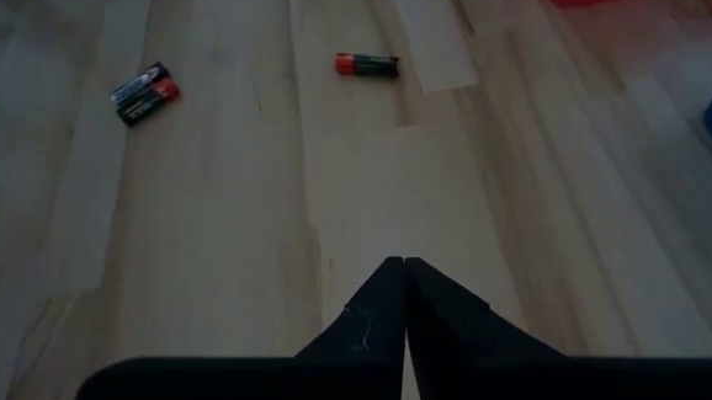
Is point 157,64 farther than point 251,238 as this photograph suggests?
Yes

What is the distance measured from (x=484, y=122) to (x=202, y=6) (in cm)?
28.8

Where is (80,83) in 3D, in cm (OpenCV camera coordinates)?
(-24.0, -10.2, 35.1)

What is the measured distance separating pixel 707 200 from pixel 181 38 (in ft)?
1.357

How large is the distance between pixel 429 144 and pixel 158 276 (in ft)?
0.642

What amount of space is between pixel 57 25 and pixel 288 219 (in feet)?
1.114

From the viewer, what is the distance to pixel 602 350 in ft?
0.650

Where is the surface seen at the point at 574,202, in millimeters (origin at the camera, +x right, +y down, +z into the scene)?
(133, 2, 238)

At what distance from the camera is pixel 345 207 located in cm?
25.8

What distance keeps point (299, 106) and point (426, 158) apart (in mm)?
106

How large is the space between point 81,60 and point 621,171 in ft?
1.461

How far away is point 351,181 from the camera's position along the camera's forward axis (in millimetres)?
267

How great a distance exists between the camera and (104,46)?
0.371 meters

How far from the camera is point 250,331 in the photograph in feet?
0.746

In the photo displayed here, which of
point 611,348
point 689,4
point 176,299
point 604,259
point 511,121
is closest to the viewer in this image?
point 611,348

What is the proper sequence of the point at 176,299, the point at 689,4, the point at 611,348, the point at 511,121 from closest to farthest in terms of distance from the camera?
the point at 611,348 < the point at 176,299 < the point at 511,121 < the point at 689,4

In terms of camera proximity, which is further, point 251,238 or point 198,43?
point 198,43

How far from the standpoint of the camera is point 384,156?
0.893 ft

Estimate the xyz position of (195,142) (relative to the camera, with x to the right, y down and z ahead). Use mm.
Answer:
(-120, -43, 301)

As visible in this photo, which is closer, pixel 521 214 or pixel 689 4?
pixel 521 214

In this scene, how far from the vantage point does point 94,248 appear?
269 mm

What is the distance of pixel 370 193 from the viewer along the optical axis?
10.24 inches

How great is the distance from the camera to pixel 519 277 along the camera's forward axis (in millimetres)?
222
